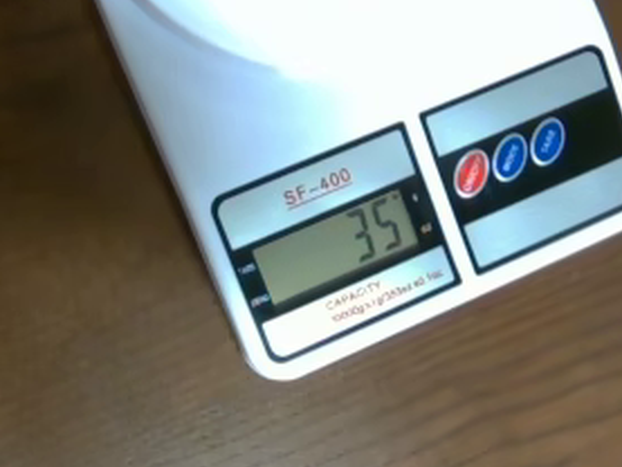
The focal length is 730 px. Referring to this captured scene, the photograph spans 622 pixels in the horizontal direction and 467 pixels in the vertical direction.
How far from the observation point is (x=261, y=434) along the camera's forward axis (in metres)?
0.236

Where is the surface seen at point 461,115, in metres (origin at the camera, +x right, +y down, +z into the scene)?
(0.047, -0.037, 0.245)

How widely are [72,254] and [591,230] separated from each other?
0.171m

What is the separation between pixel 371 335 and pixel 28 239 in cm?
11.4

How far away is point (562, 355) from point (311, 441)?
95mm

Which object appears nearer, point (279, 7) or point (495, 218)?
point (279, 7)

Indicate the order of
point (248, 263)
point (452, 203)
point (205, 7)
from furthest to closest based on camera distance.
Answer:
point (452, 203) > point (248, 263) > point (205, 7)

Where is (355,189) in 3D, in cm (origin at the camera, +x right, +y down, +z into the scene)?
(1.3, -1.3, 23.3)

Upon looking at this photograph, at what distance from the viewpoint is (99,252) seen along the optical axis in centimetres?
23.0

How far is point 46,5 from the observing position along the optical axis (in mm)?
236

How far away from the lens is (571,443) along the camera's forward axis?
26.4 centimetres

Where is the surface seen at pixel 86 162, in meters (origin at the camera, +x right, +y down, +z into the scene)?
(-0.073, -0.023, 0.233)

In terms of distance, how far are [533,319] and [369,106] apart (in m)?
0.096

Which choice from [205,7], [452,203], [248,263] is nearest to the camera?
[205,7]

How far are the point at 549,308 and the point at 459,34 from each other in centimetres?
9.9

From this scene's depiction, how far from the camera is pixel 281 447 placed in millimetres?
237

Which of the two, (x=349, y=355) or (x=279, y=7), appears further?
(x=349, y=355)

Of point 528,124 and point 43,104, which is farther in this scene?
point 528,124

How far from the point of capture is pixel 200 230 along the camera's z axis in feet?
0.717

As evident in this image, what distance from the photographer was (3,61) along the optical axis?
0.754 feet

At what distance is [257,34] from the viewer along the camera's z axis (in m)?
0.208

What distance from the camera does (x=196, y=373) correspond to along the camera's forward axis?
0.233 m

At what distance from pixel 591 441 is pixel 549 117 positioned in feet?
0.370
